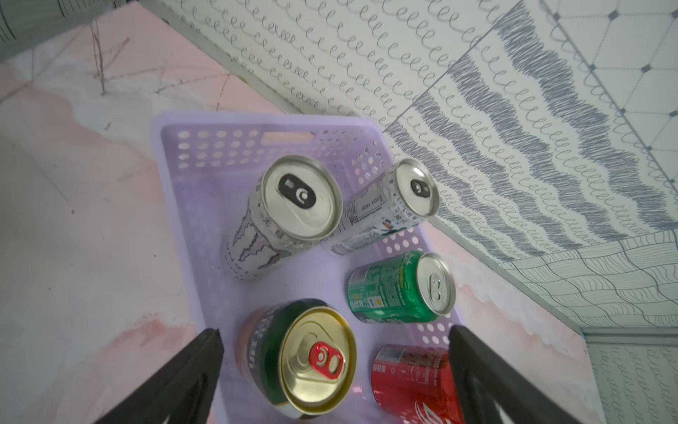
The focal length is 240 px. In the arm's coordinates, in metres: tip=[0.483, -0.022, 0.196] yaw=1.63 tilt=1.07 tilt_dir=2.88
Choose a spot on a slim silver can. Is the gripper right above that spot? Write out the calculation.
Slim silver can: at (399, 199)
Spot straight below the gripper: (282, 344)
Error right in the image ≈ 0.079 m
Error up in the image ≈ 0.100 m
Image right, in the arm's axes = (cos(yaw), sin(yaw)) = (cos(1.63), sin(1.63)) = (-0.059, 0.998)
Image up, in the arm's axes = (-sin(yaw), cos(yaw)) = (-0.998, -0.059)
Move = error right * image right + error up * image up = 0.079 * (-0.059, 0.998) + 0.100 * (-0.998, -0.059) = (-0.104, 0.073) m
Target = tip + move = (0.483, -0.022) + (-0.104, 0.073) = (0.379, 0.051) m
Length of the move = sqrt((-0.104)^2 + 0.073^2) = 0.127 m
Lined up (within 0.02 m)? 0.127 >= 0.02, so no
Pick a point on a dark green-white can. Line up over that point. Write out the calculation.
Dark green-white can: at (401, 289)
Spot straight below the gripper: (282, 344)
Error right in the image ≈ 0.116 m
Error up in the image ≈ 0.044 m
Image right, in the arm's axes = (cos(yaw), sin(yaw)) = (cos(1.63), sin(1.63)) = (-0.059, 0.998)
Image up, in the arm's axes = (-sin(yaw), cos(yaw)) = (-0.998, -0.059)
Move = error right * image right + error up * image up = 0.116 * (-0.059, 0.998) + 0.044 * (-0.998, -0.059) = (-0.051, 0.113) m
Target = tip + move = (0.483, -0.022) + (-0.051, 0.113) = (0.432, 0.091) m
Length of the move = sqrt((-0.051)^2 + 0.113^2) = 0.124 m
Lined up to begin with (within 0.02 m)? 0.124 >= 0.02, so no
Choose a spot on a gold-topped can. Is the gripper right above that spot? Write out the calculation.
Gold-topped can: at (295, 345)
Spot straight below the gripper: (282, 344)
Error right in the image ≈ 0.008 m
Error up in the image ≈ 0.000 m
Image right, in the arm's axes = (cos(yaw), sin(yaw)) = (cos(1.63), sin(1.63)) = (-0.059, 0.998)
Image up, in the arm's axes = (-sin(yaw), cos(yaw)) = (-0.998, -0.059)
Move = error right * image right + error up * image up = 0.008 * (-0.059, 0.998) + 0.000 * (-0.998, -0.059) = (0.000, 0.008) m
Target = tip + move = (0.483, -0.022) + (0.000, 0.008) = (0.483, -0.014) m
Length of the move = sqrt(0.000^2 + 0.008^2) = 0.008 m
Lined up (within 0.02 m)? 0.008 < 0.02, so yes
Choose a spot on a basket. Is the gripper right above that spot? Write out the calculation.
Basket: at (215, 149)
Spot straight below the gripper: (282, 344)
Error right in the image ≈ -0.065 m
Error up in the image ≈ 0.159 m
Image right, in the arm's axes = (cos(yaw), sin(yaw)) = (cos(1.63), sin(1.63)) = (-0.059, 0.998)
Image up, in the arm's axes = (-sin(yaw), cos(yaw)) = (-0.998, -0.059)
Move = error right * image right + error up * image up = -0.065 * (-0.059, 0.998) + 0.159 * (-0.998, -0.059) = (-0.155, -0.074) m
Target = tip + move = (0.483, -0.022) + (-0.155, -0.074) = (0.328, -0.096) m
Length of the move = sqrt((-0.155)^2 + (-0.074)^2) = 0.172 m
Lined up (within 0.02 m)? 0.172 >= 0.02, so no
